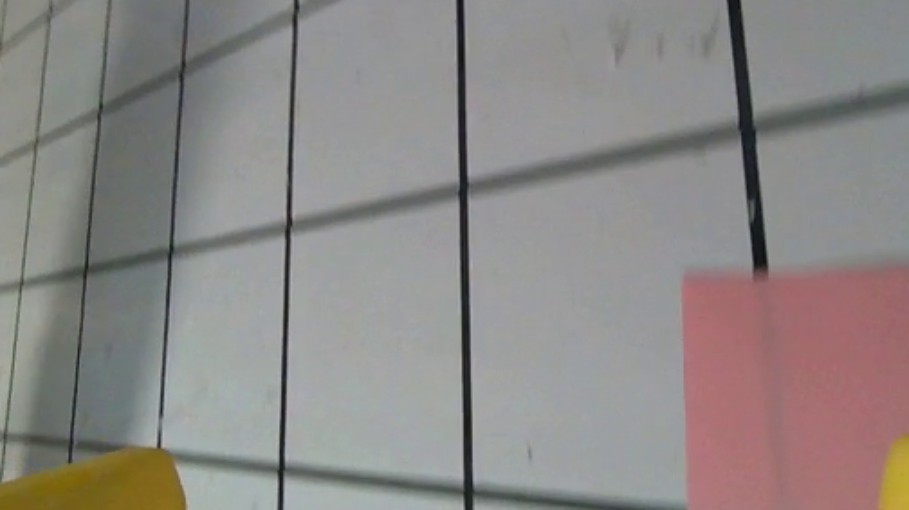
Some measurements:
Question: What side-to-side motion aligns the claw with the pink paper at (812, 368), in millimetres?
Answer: right 71 mm

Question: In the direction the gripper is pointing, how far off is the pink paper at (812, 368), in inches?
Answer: 2.7 in

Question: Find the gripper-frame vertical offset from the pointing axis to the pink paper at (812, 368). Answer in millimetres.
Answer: down 37 mm

